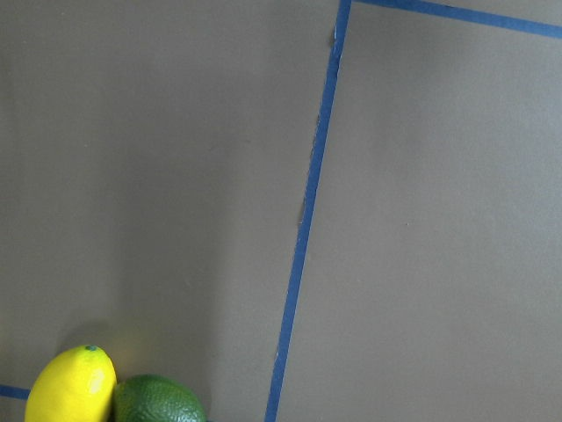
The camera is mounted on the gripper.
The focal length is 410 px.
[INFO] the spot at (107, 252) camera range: 14.2 in
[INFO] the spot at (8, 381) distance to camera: 14.4 in
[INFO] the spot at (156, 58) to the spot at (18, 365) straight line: 11.9 in
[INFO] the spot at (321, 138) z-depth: 14.0 in
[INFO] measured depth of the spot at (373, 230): 14.2 in
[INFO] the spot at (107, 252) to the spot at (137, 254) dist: 1.0 in
